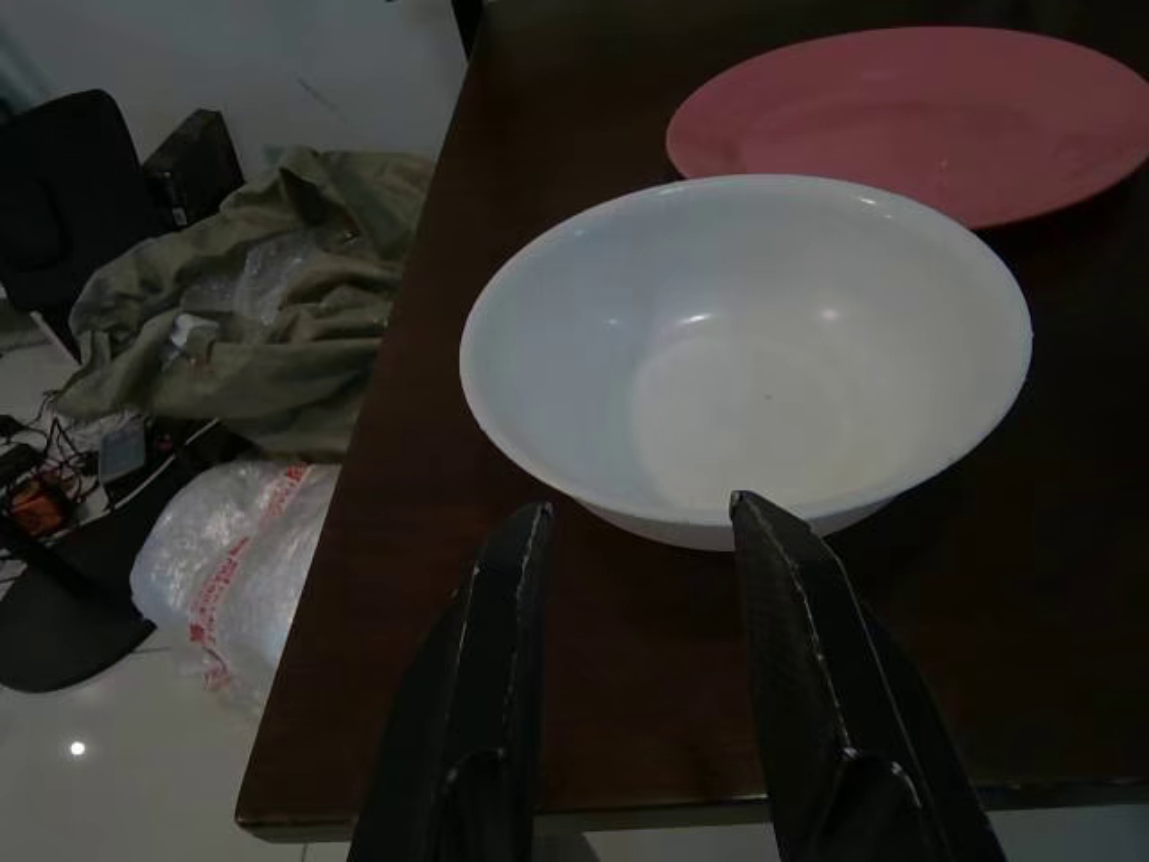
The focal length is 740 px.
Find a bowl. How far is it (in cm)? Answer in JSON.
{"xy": [808, 342], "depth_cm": 25.1}
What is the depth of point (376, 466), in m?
0.265
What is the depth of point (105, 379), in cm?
84.6
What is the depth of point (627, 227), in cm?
25.2
